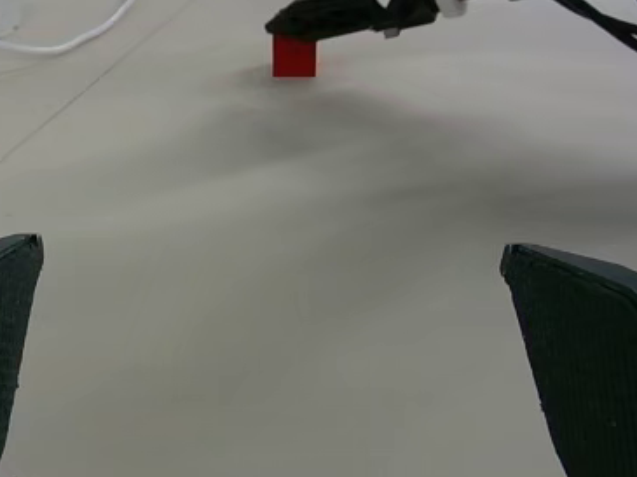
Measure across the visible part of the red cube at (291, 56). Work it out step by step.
Actual span ~ 3.2 cm
Edges: (273, 56), (316, 56)
Span in the image = 316 - 273 = 43 px
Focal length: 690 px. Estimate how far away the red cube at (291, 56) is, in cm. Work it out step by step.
Depth = focal length * actual span / span in the image = 690 * 3.2 / 43 = 51.3 cm
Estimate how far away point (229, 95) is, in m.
0.490
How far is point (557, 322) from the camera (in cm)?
8.8
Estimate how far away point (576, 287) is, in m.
0.085
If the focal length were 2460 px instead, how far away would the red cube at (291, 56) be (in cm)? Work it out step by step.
Depth = focal length * actual span / span in the image = 2460 * 3.2 / 43 = 183.1 cm
